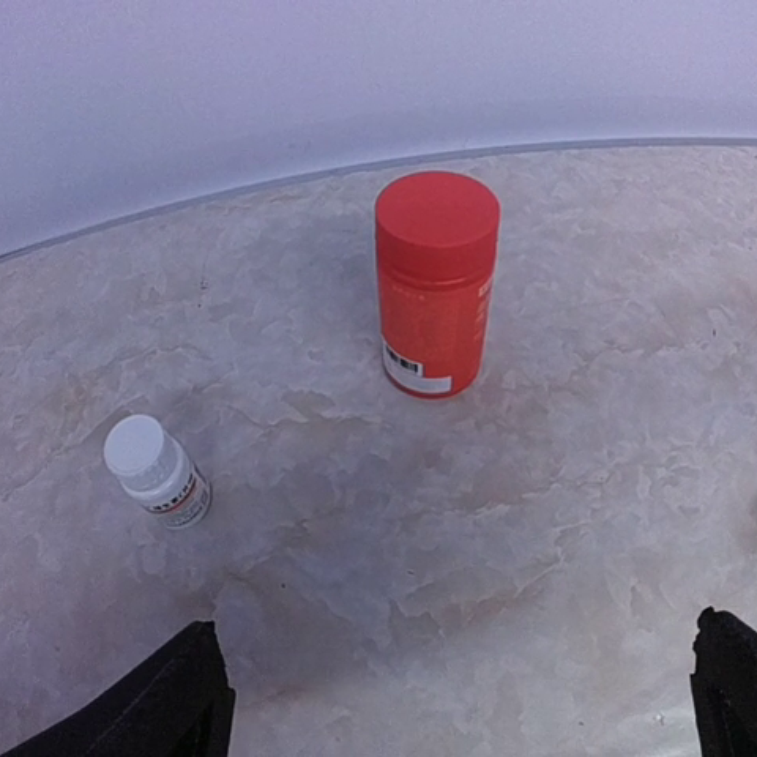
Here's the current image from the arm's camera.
### Project the fingertip-to-small white bottle at (147, 461) vector onto the approach axis: how long is it? Reply in plain English.
103mm along the approach axis.

### how far to the orange-red bottle at (439, 216) from the fingertips
Reply in plain English.
167mm, roughly.

### What's the left-right separation from the fingertips to the small white bottle at (147, 461)? Reply in plain English.
Something like 123mm left.

